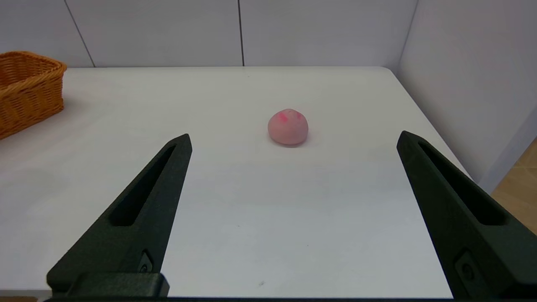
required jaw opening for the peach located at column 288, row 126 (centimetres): 6.3
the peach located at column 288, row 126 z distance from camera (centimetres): 40.0
